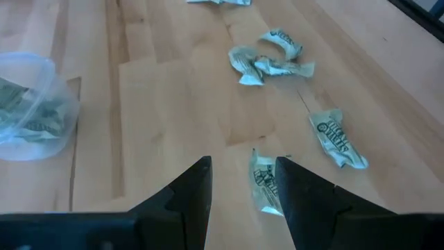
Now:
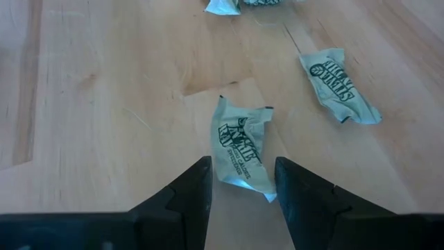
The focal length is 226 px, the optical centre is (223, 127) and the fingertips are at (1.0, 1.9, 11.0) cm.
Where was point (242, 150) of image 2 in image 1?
[272, 188]
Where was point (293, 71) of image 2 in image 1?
[304, 128]
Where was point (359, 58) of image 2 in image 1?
[354, 117]
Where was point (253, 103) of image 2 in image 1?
[277, 153]
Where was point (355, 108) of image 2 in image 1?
[350, 157]
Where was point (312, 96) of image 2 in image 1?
[319, 147]
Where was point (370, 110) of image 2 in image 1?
[360, 159]
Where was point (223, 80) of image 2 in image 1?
[254, 135]
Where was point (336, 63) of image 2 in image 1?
[336, 123]
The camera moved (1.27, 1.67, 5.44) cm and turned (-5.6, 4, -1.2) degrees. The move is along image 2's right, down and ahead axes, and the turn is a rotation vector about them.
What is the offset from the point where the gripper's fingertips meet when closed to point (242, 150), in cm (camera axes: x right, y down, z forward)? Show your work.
In image 1: (272, 188)
Lens distortion: small
Corrected for the turn = (272, 188) rotated by (5.6, -4, 1.2) degrees = (254, 165)
Shift in y = 165 - 150 = 15 px
Pixels from centre = 165 - 127 = 38 px
Depth = (focal length · move down - pixels from centre · move ahead) / shift = (226 · 1.67 - 38 · 5.44) / 15 = (377.42 - 206.72) / 15 = 170.7 / 15 = 11.4 cm
Right of the camera = (x - centre x) · depth / focal length = (242 - 223) · 11.4 / 226 = 1.0 cm
Down from the camera = (y - centre y) · depth / focal length = (150 - 127) · 11.4 / 226 = 1.2 cm
Offset = (right, down, depth) - fingertips = (1.0, 1.2, 11.4) - (1.0, 1.9, 11.0) = (0.0, -0.7, 0.4) cm
Between the fingers? maybe
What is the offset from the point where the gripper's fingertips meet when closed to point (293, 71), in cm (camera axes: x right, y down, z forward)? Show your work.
In image 1: (304, 128)
Lens distortion: small
Corrected for the turn = (304, 128) rotated by (5.6, -4, 1.2) degrees = (287, 108)
Shift in y = 108 - 71 = 37 px
Pixels from centre = 108 - 127 = -19 px
Depth = (focal length · move down - pixels from centre · move ahead) / shift = (226 · 1.67 - (-19) · 5.44) / 37 = (377.42 - (-103.36)) / 37 = 480.78 / 37 = 13.0 cm
Right of the camera = (x - centre x) · depth / focal length = (293 - 223) · 13.0 / 226 = 4.0 cm
Down from the camera = (y - centre y) · depth / focal length = (71 - 127) · 13.0 / 226 = -3.2 cm
Offset = (right, down, depth) - fingertips = (4.0, -3.2, 13.0) - (1.0, 1.9, 11.0) = (3.0, -5.1, 2.0) cm
Between the fingers? no
